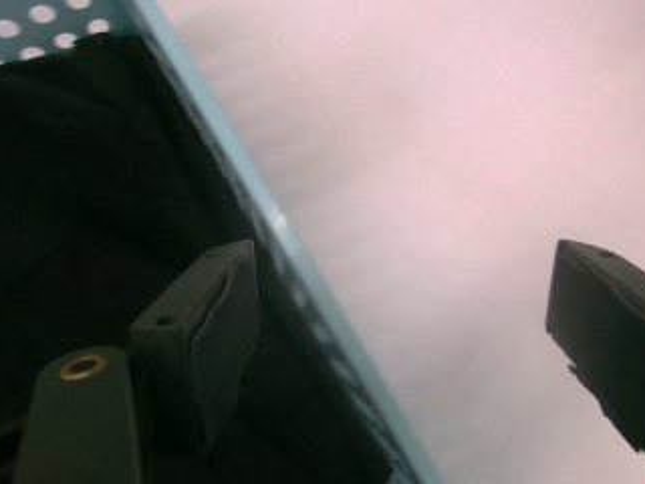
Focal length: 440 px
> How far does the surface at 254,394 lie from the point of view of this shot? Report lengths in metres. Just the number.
0.177
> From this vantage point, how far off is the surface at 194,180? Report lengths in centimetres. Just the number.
18.0
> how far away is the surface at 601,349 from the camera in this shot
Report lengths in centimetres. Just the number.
7.7
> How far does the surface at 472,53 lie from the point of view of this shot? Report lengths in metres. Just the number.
0.233
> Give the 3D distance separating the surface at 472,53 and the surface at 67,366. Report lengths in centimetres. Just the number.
23.8
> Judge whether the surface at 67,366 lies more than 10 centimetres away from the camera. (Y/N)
N.
